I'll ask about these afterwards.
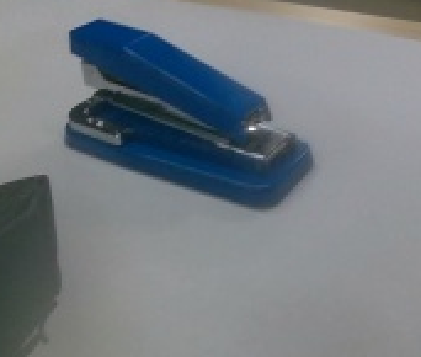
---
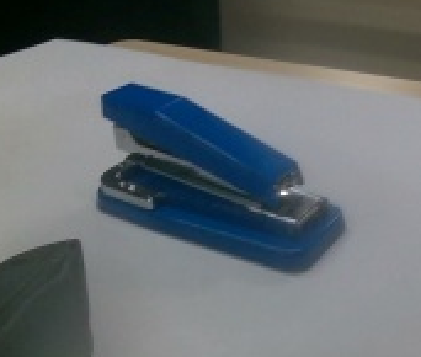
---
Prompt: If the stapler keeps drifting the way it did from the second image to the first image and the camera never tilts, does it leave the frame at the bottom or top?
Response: top

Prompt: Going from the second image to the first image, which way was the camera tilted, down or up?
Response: down

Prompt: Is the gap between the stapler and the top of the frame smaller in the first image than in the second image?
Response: yes

